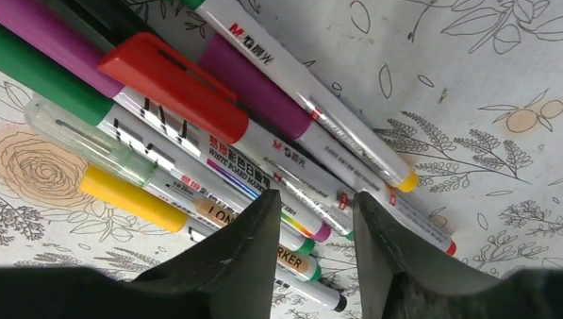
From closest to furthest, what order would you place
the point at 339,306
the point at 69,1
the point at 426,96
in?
the point at 69,1
the point at 426,96
the point at 339,306

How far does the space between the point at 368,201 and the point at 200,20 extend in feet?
0.241

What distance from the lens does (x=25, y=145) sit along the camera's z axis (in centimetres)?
15.5

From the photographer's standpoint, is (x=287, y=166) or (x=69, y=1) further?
(x=287, y=166)

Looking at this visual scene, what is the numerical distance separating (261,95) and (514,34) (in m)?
0.081

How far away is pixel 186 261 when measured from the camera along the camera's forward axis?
8.2cm

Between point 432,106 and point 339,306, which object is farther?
point 339,306

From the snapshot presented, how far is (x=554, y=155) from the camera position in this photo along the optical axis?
152 mm

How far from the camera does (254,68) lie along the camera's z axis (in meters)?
0.123

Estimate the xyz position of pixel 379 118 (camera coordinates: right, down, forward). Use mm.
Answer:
(35, -15, 143)

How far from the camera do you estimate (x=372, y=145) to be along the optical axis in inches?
5.57

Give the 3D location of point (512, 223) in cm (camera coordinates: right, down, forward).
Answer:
(10.7, 3.0, 18.0)

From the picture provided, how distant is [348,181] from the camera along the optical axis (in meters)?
0.150

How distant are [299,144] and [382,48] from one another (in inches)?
1.66

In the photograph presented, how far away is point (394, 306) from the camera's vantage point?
6.5cm

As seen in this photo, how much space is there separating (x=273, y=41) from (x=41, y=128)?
8.6 cm

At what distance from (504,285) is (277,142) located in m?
0.105

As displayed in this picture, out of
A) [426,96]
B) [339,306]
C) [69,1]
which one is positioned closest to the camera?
[69,1]

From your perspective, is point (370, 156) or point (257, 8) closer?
point (257, 8)

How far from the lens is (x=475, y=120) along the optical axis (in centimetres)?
14.2

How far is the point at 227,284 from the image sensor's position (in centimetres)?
6.6

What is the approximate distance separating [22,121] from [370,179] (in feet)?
0.408

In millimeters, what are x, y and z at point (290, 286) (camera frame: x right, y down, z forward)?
(5, 60, 197)
